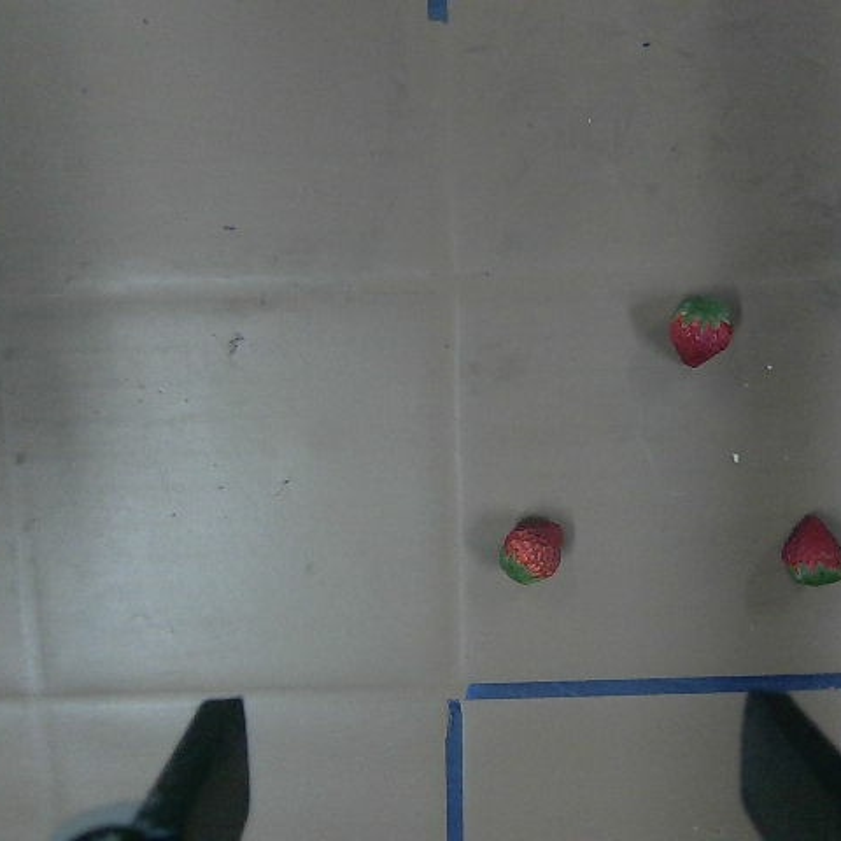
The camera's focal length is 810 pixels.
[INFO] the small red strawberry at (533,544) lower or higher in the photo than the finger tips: higher
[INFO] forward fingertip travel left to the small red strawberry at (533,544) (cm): 25.7
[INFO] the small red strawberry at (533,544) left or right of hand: right
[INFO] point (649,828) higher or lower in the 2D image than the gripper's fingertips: lower
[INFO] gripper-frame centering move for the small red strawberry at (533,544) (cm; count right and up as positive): (3.9, -3.1)
